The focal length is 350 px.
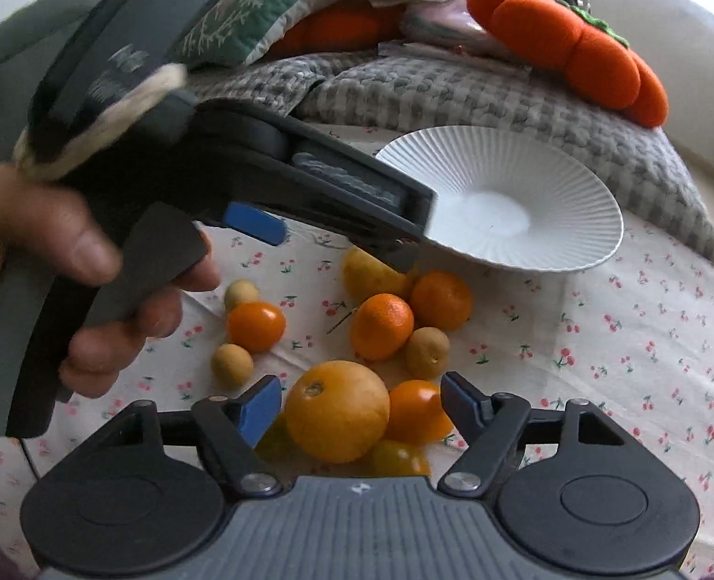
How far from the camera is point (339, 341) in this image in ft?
0.694

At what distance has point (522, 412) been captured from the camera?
8.1 cm

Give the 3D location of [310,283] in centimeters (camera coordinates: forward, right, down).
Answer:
(24.5, -3.3, -0.5)

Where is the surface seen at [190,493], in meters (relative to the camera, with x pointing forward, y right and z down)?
(0.048, -0.030, 0.036)

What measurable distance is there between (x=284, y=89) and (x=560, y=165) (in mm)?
354

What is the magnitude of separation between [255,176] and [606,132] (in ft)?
1.320

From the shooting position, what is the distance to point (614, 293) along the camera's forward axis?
224 millimetres

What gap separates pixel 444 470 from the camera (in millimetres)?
154

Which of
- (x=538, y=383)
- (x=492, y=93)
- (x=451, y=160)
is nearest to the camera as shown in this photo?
(x=538, y=383)

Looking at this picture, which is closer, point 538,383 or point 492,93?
point 538,383

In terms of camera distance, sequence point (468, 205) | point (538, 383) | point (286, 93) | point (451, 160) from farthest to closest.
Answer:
point (286, 93) > point (451, 160) > point (468, 205) > point (538, 383)

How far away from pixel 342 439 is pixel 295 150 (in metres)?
0.114

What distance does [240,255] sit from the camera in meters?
0.270

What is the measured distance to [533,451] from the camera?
146mm

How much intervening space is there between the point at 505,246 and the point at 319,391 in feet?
0.571

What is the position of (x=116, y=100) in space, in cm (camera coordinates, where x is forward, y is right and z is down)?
(6.7, -6.6, -5.3)

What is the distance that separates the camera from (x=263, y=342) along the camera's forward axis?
7.85 inches

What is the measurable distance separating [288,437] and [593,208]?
287mm

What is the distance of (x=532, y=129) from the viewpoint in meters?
0.319

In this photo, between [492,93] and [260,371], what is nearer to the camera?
[260,371]

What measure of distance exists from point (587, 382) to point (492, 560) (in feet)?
0.626

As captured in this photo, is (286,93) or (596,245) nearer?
(596,245)

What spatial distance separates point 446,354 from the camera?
184mm
